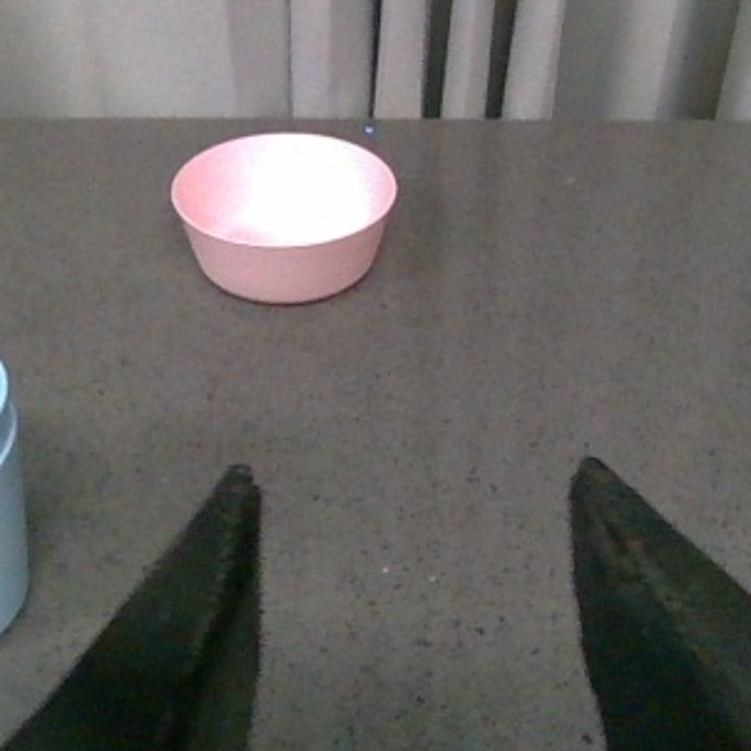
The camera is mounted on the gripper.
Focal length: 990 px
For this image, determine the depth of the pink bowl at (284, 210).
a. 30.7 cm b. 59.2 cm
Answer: b. 59.2 cm
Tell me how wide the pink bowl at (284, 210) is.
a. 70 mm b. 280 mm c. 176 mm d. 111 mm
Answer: d. 111 mm
